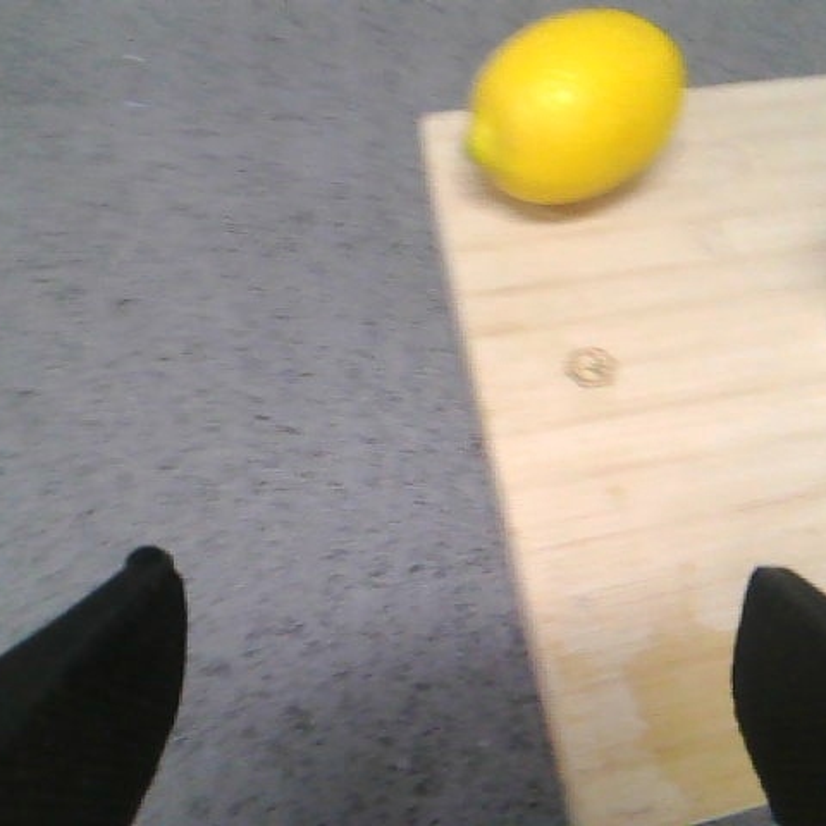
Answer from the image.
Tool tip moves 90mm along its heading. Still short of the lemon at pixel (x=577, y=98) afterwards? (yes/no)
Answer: Yes.
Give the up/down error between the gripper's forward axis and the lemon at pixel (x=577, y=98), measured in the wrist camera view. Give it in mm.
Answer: 60 up
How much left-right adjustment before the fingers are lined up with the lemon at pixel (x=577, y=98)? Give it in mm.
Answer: 39 right
